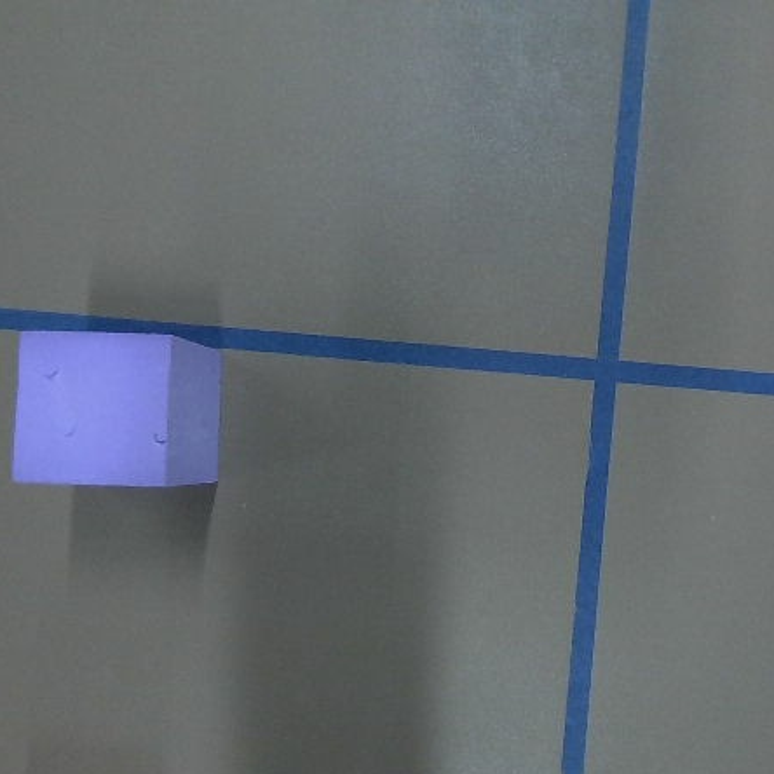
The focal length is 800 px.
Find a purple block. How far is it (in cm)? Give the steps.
Pixel: (114, 408)
Edge pixels: (18, 405), (219, 413)
Span in pixels = √((219 - 18)² + (413 - 405)²) = 201 px
Physical span ≈ 8.0 cm
Depth = focal length × physical span / span in pixels = 800 × 8.0 / 201 = 31.8 cm
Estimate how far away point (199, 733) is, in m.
0.368
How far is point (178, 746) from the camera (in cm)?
36.8
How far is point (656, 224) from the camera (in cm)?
37.5
